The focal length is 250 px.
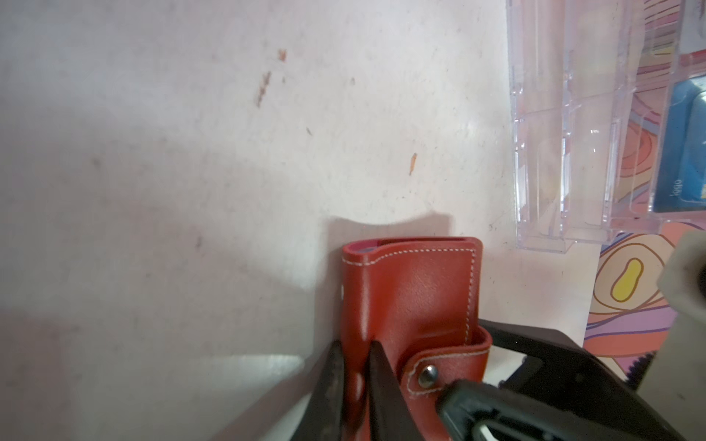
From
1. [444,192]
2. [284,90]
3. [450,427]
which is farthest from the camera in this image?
[444,192]

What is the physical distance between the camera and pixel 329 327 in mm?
92

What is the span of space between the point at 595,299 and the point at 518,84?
2.182 ft

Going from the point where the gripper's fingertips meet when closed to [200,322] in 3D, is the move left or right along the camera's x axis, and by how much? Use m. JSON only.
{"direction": "left", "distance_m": 0.040}

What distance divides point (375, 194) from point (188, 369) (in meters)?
0.077

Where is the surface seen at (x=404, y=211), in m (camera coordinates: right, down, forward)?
(0.022, -0.002, 0.109)

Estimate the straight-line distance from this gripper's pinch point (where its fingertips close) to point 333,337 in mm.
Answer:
11

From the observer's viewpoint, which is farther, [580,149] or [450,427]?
[580,149]

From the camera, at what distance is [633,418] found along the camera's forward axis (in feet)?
0.327

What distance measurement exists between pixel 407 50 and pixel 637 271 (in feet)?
2.471

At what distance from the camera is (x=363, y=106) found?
3.50 inches

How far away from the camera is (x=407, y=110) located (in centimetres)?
10.3

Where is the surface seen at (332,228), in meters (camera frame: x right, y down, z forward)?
(-0.008, 0.004, 0.087)

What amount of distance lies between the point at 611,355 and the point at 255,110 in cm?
81.3

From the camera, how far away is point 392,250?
0.090m

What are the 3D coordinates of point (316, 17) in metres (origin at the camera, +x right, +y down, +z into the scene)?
(-0.012, -0.056, 0.074)

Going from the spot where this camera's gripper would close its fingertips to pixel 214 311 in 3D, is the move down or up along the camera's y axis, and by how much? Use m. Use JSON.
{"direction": "up", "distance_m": 0.027}

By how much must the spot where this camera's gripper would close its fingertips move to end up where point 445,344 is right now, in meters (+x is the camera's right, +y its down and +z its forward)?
(0.040, 0.002, 0.014)

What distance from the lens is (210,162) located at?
0.062 metres

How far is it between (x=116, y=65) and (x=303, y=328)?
0.262 feet

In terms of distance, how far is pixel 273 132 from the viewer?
71mm

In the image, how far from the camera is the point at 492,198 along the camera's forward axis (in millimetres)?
166

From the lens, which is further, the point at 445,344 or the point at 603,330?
the point at 603,330

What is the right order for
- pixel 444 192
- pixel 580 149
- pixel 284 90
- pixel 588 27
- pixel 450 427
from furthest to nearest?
pixel 580 149 > pixel 588 27 > pixel 444 192 > pixel 450 427 > pixel 284 90

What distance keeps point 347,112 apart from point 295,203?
3.4 centimetres

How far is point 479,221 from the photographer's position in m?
0.157
